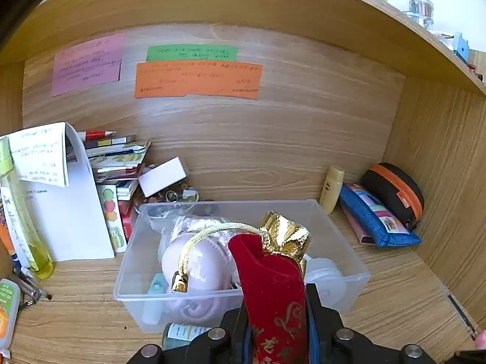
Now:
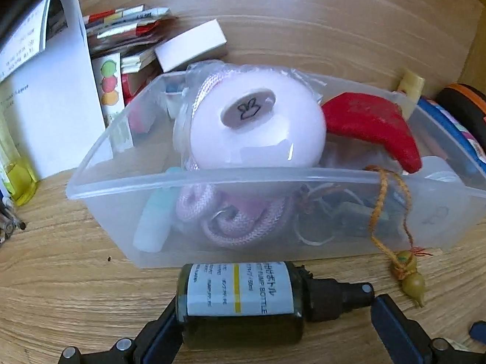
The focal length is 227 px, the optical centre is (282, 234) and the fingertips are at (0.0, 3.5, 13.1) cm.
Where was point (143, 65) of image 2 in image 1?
[131, 194]
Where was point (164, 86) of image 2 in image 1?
[147, 212]
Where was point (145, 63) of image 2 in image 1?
[132, 191]
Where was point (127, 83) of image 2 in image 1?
[121, 206]
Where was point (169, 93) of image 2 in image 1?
[151, 216]
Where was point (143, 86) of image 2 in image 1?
[131, 205]
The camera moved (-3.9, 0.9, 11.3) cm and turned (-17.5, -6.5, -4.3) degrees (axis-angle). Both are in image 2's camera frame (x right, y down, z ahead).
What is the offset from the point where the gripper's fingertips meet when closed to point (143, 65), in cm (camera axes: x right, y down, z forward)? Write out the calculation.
Match in image 1: (131, 194)
Lens distortion: too large to triangulate
Estimated depth: about 13.7 cm
Right of the camera: about -13.2 cm
Down from the camera: about -15.9 cm
Offset = (right, down, depth) - fingertips = (-13.2, -15.9, 13.7) - (0.0, 3.5, 13.1) = (-13.2, -19.4, 0.6) cm
Would the fingertips close on that exact spot? no
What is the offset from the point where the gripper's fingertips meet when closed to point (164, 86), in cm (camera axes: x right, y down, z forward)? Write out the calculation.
Match in image 1: (147, 212)
Lens distortion: too large to triangulate
Estimated depth: about 15.4 cm
Right of the camera: about -10.9 cm
Down from the camera: about -13.6 cm
Offset = (right, down, depth) - fingertips = (-10.9, -13.6, 15.4) - (0.0, 3.5, 13.1) = (-10.9, -17.1, 2.3) cm
Would the fingertips close on that exact spot? no
